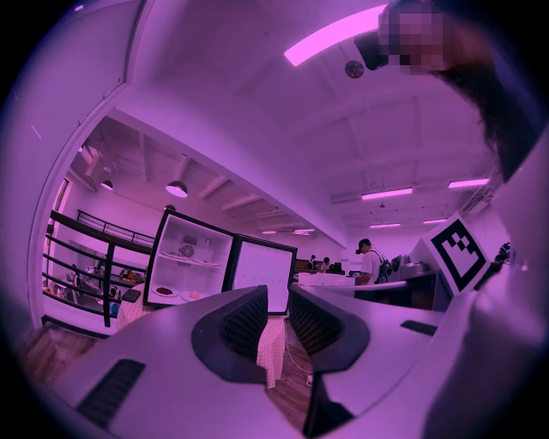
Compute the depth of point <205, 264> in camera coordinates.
0.65 m
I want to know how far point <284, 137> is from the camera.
2.64 m
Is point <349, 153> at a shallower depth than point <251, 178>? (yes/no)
no
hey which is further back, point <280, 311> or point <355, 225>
point <355, 225>
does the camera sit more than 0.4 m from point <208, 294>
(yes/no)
yes
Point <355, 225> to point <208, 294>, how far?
6.22 m
